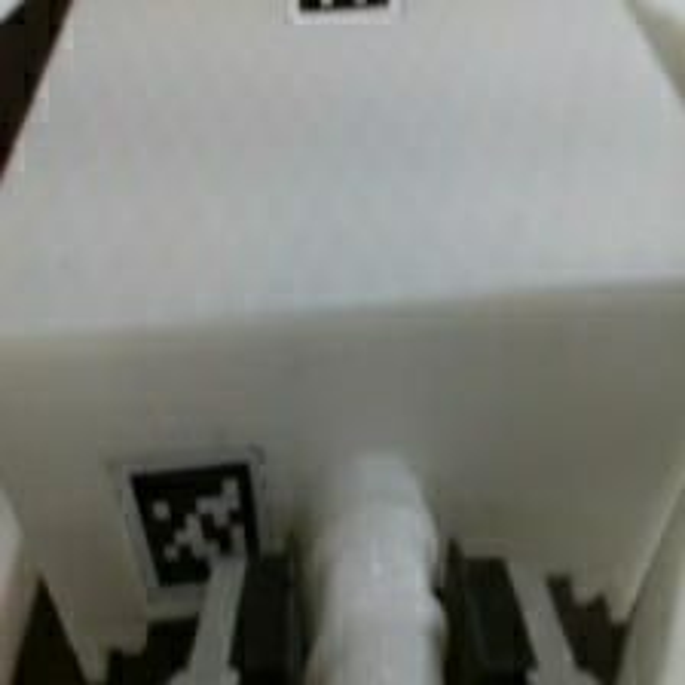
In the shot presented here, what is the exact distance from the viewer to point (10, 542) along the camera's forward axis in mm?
133
